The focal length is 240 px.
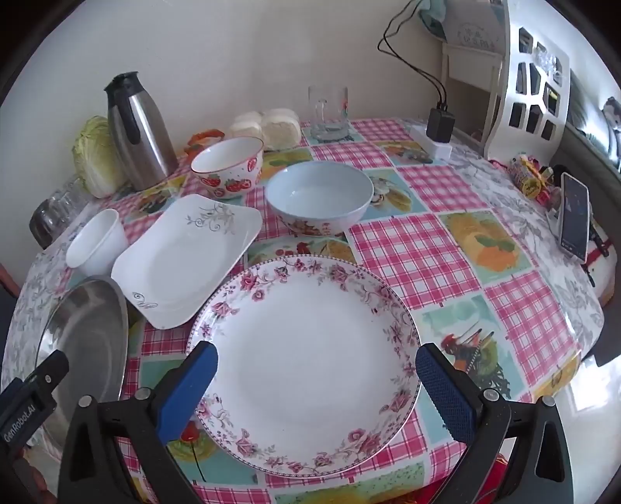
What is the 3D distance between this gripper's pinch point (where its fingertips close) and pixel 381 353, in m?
0.08

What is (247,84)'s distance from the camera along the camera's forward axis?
1.464ft

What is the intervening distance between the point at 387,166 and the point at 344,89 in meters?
0.19

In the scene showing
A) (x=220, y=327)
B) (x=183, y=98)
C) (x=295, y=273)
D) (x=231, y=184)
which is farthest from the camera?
(x=183, y=98)

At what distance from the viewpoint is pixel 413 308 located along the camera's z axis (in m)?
0.21

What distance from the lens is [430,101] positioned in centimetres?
53.5

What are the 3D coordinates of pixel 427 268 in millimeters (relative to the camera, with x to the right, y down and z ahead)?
(120, -6, 235)

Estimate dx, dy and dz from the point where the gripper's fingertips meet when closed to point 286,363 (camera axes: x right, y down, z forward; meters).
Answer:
(-0.024, 0.036, 0.053)

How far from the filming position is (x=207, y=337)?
18.1 cm

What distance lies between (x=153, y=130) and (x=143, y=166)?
80mm

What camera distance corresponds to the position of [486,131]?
0.41m

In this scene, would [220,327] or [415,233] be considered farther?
[415,233]

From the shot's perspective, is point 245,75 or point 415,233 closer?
point 415,233

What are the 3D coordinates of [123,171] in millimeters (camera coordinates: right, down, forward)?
(-471, -250, 404)

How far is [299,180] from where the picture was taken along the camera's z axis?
0.905ft

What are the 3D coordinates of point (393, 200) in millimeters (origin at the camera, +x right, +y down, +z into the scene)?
(108, -101, 306)

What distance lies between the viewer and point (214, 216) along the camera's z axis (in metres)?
0.29

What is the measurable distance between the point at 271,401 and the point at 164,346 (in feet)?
0.41

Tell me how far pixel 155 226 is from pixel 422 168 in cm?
43.7

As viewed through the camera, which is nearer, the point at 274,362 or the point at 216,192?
the point at 274,362

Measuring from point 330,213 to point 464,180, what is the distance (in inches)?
11.04

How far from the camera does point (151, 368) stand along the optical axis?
7.10 inches

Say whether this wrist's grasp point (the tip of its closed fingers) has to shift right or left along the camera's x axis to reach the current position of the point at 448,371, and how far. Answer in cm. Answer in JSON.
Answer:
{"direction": "right", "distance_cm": 5.0}

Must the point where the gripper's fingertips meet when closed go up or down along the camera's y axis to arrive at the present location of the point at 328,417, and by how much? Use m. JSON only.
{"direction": "down", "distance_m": 0.070}

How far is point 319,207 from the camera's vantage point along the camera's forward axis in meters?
0.26

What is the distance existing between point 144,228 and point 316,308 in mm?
314

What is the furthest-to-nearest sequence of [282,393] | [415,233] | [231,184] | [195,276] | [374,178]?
[374,178], [231,184], [415,233], [195,276], [282,393]
